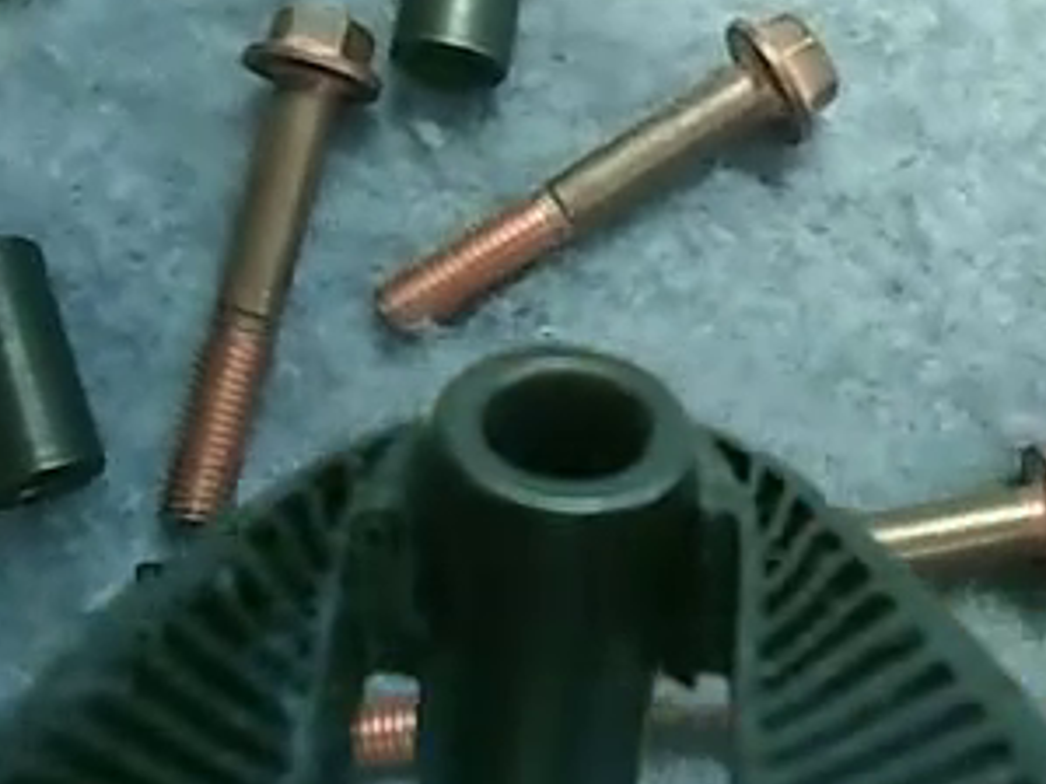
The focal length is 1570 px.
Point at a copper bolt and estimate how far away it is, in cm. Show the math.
Pixel: (778, 82)
Endpoints: (445, 320), (819, 42)
Span in pixels = sqrt((819 - 445)^2 + (320 - 42)^2) = 466 px
True span ≈ 6.8 cm
Distance from the camera = focal length * true span / span in pixels = 1570 * 6.8 / 466 = 22.9 cm
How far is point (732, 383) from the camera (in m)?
0.231
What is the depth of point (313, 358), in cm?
22.8
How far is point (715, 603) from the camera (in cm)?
11.3
